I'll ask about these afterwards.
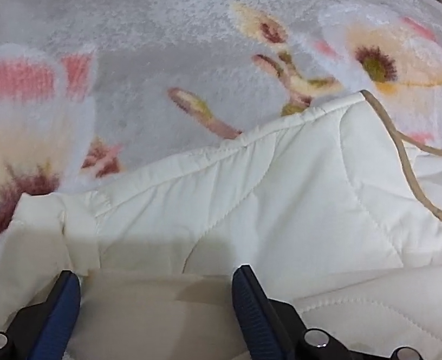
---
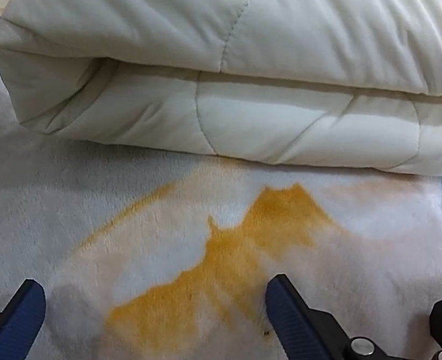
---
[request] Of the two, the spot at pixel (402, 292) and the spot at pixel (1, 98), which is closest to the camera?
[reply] spot at pixel (402, 292)
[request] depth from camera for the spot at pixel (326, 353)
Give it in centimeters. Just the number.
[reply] 7.3
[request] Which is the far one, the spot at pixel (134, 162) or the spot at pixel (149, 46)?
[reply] spot at pixel (134, 162)
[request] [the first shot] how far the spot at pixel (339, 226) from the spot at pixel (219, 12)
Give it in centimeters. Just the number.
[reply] 17.7
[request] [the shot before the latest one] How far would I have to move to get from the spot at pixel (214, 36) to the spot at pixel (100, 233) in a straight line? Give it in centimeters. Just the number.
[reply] 15.2
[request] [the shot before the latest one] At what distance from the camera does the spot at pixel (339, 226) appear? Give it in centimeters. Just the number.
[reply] 13.9
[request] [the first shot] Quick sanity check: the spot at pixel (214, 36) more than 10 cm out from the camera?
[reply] yes
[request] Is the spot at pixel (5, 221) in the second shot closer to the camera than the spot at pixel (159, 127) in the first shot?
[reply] yes
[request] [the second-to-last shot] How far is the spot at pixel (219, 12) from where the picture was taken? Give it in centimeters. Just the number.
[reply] 23.1
